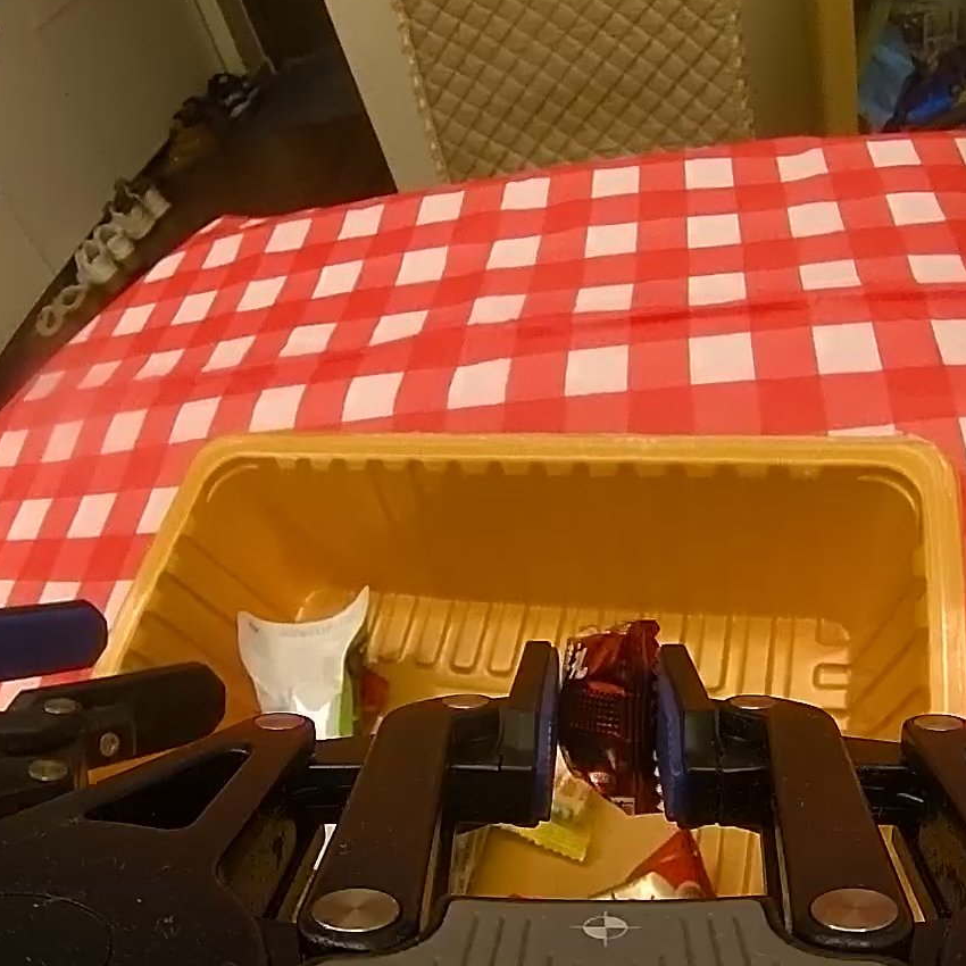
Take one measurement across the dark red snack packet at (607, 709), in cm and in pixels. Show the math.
Physical span ~ 2.6 cm
Endpoints: (607, 631), (609, 799)
Span in the image = sqrt((609 - 607)**2 + (799 - 631)**2) = 168 px
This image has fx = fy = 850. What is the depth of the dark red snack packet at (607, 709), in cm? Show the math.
Distance = focal length * physical span / span in the image = 850 * 2.6 / 168 = 13.2 cm
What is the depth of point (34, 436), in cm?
44.6
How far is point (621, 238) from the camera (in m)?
0.446
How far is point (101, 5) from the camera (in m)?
1.999
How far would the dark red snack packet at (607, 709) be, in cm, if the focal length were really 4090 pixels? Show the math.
Distance = focal length * physical span / span in the image = 4090 * 2.6 / 168 = 63.3 cm
